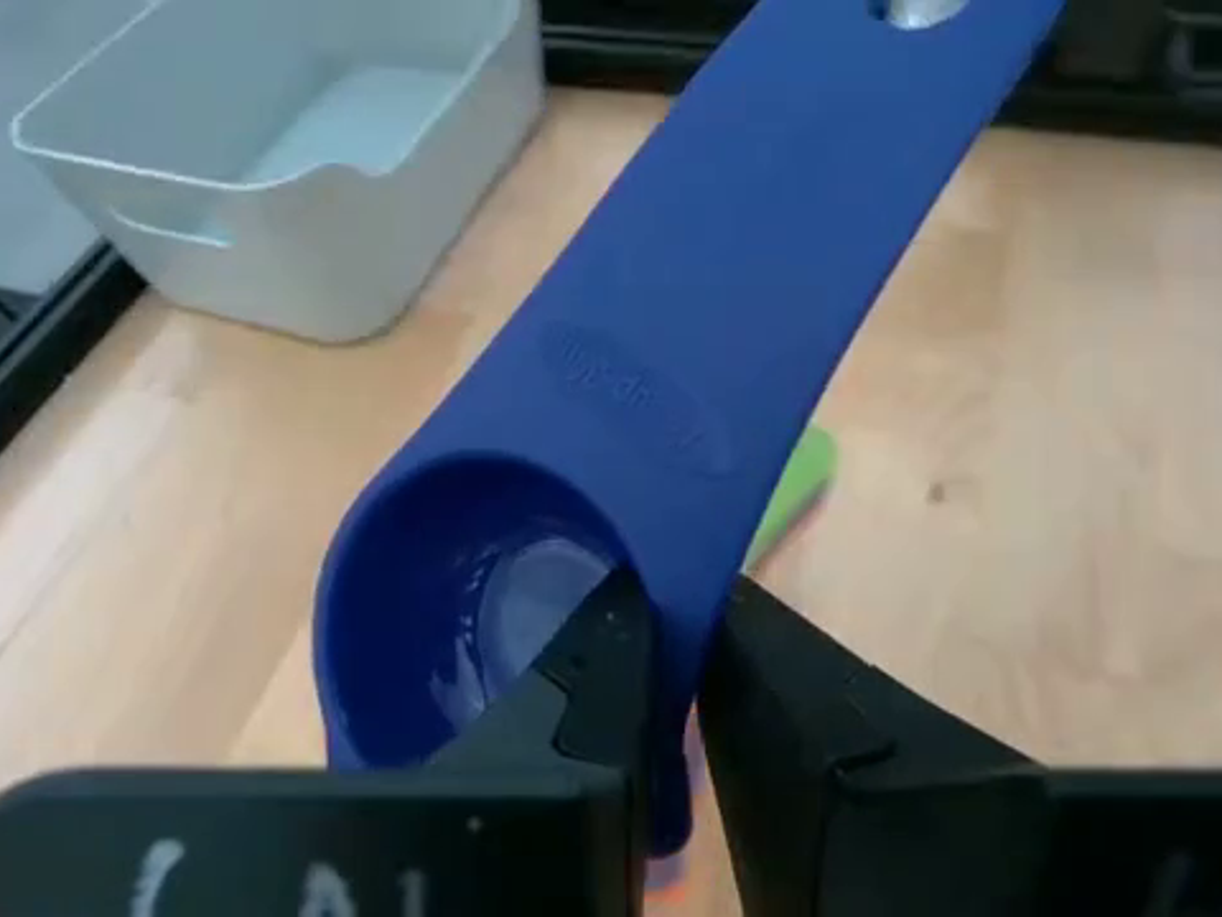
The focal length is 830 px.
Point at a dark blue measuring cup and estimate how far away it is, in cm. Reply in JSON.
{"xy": [596, 454], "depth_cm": 9.5}
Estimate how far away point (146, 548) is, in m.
0.28
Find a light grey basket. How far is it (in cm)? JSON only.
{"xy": [273, 138], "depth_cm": 40.0}
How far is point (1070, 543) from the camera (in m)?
0.24
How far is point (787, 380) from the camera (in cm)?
9.0
